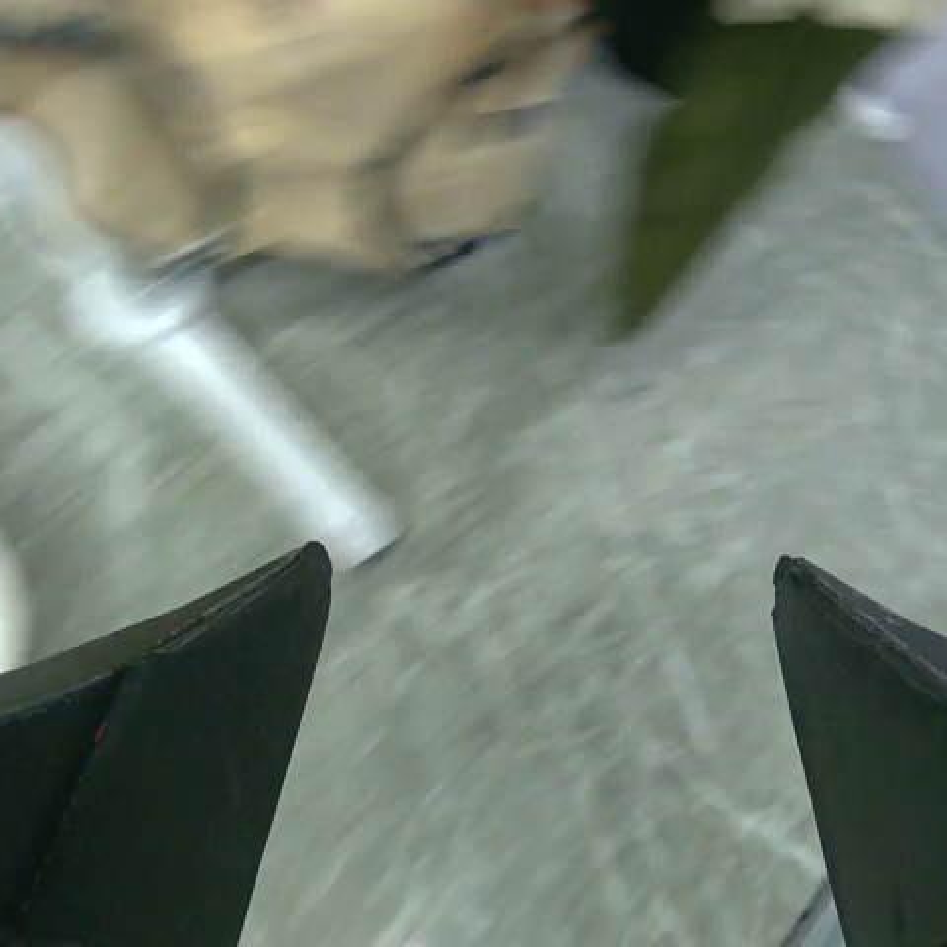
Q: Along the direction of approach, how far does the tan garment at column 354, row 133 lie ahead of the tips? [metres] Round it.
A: 0.19 metres
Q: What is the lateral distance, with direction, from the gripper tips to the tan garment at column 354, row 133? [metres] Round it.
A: left by 0.08 metres
